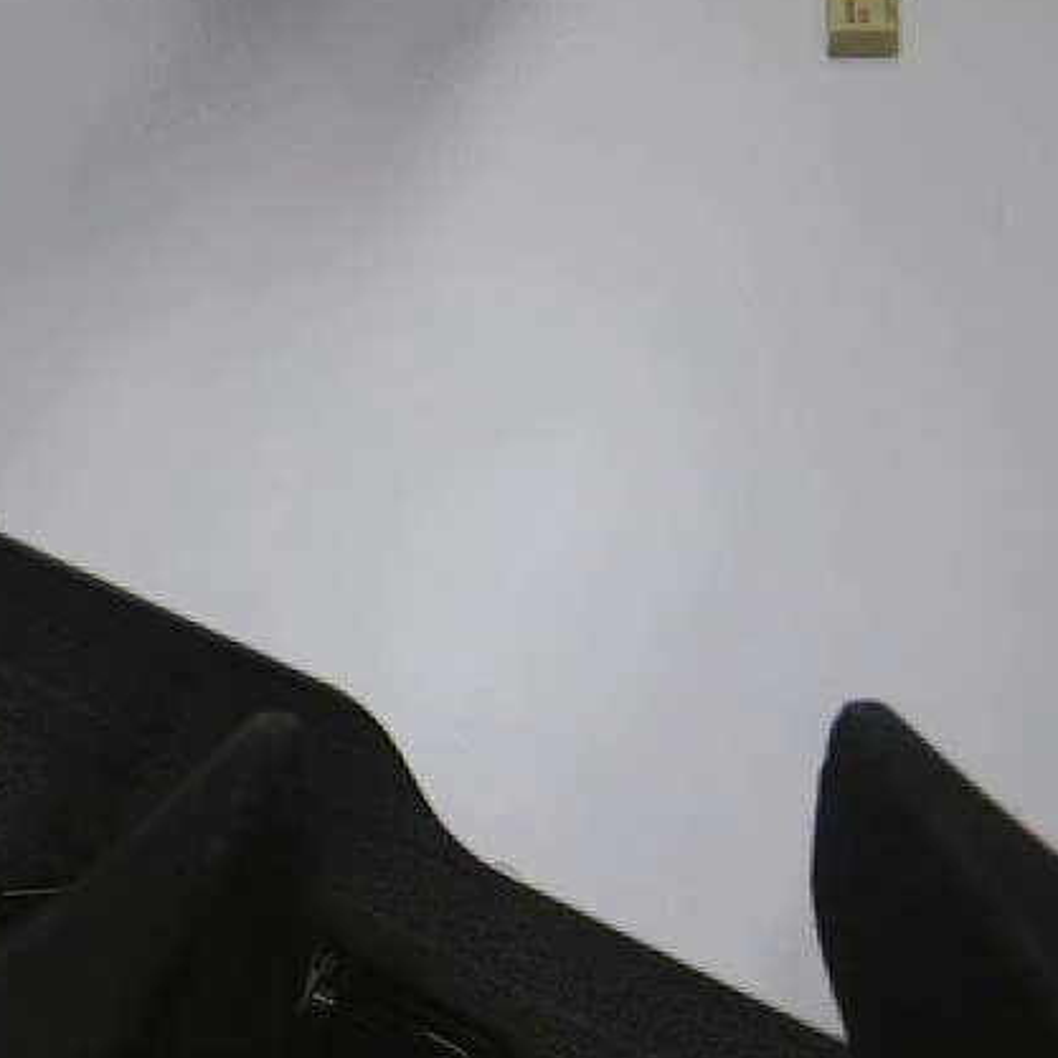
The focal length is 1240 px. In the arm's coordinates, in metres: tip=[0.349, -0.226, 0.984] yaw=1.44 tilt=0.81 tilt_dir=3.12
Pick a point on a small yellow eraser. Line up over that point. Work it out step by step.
Small yellow eraser: at (876, 31)
Where the gripper would land: (643, 941)
Error right in the image ≈ 0.080 m
Error up in the image ≈ 0.270 m
Image right, in the arm's axes = (cos(yaw), sin(yaw)) = (cos(1.44), sin(1.44)) = (0.130, 0.991)
Image up, in the arm's axes = (-sin(yaw), cos(yaw)) = (-0.991, 0.130)
Move = error right × image right + error up × image up = 0.080 × (0.130, 0.991) + 0.270 × (-0.991, 0.130) = (-0.257, 0.114) m
Target = tip + move = (0.349, -0.226) + (-0.257, 0.114) = (0.092, -0.112) m
Length of the move = √((-0.257)² + 0.114²) = 0.281 m
Lined up before moving (within 0.02 m)? 0.281 ≥ 0.02, so no
